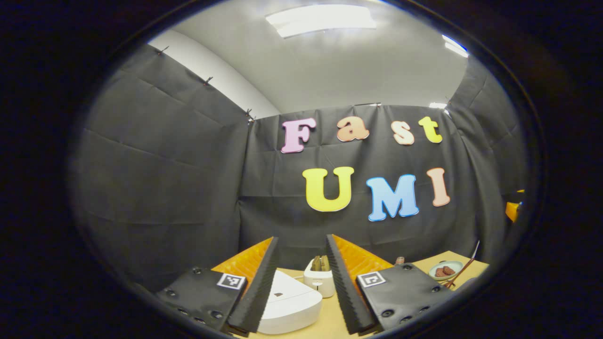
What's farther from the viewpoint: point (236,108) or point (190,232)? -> It's point (236,108).
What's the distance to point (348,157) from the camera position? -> About 101.7 cm from the camera.
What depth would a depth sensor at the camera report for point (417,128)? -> Roughly 92.6 cm from the viewpoint.
